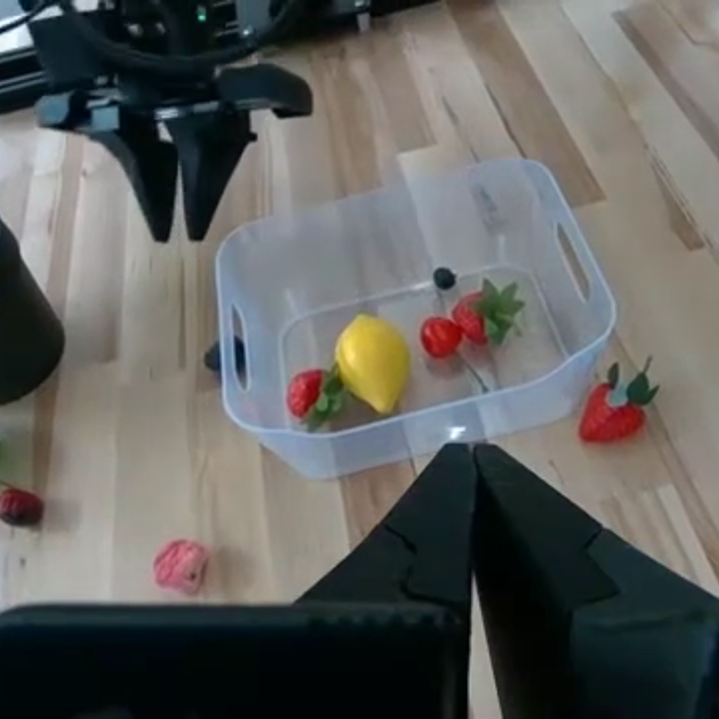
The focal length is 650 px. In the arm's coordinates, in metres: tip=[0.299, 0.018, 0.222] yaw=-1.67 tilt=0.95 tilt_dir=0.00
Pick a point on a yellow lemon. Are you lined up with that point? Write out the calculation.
Yellow lemon: pixel (374, 360)
Going straight down, the gripper lands at: (519, 681)
Gap right in the image ≈ -0.065 m
Gap up in the image ≈ 0.159 m
Image right, in the arm's axes = (cos(yaw), sin(yaw)) = (cos(-1.67), sin(-1.67)) = (-0.099, -0.995)
Image up, in the arm's axes = (-sin(yaw), cos(yaw)) = (0.995, -0.099)
Move = gap right * image right + gap up * image up = -0.065 * (-0.099, -0.995) + 0.159 * (0.995, -0.099) = (0.165, 0.049) m
Goal = tip + move = (0.299, 0.018) + (0.165, 0.049) = (0.464, 0.067) m
Distance to move = sqrt(0.165^2 + 0.049^2) = 0.172 m
Lined up (within 0.02 m)? 0.172 >= 0.02, so no
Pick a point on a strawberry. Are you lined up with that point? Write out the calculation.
Strawberry: pixel (614, 406)
Going straight down, the gripper lands at: (519, 681)
Gap right in the image ≈ 0.062 m
Gap up in the image ≈ 0.132 m
Image right, in the arm's axes = (cos(yaw), sin(yaw)) = (cos(-1.67), sin(-1.67)) = (-0.099, -0.995)
Image up, in the arm's axes = (-sin(yaw), cos(yaw)) = (0.995, -0.099)
Move = gap right * image right + gap up * image up = 0.062 * (-0.099, -0.995) + 0.132 * (0.995, -0.099) = (0.125, -0.075) m
Goal = tip + move = (0.299, 0.018) + (0.125, -0.075) = (0.424, -0.057) m
Distance to move = sqrt(0.125^2 + (-0.075)^2) = 0.146 m
Lined up (within 0.02 m)? 0.146 >= 0.02, so no
